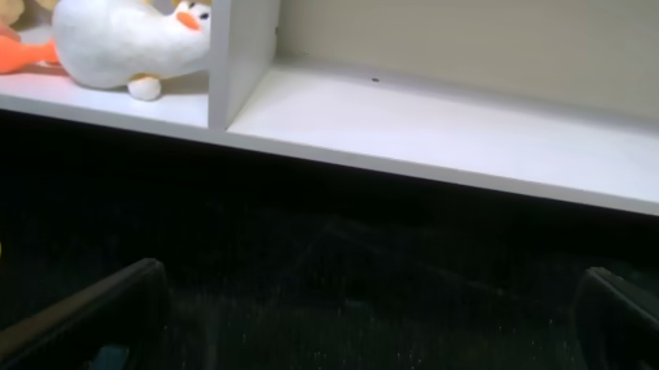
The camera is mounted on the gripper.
[request] Suppose the robot wants the white plush duck dead centre in its view. Should it rotate the camera right or left?
[reply] left
[request] If the gripper is at the image centre, which way, right or left, must it move in the image to reach the white plush duck?
[reply] left
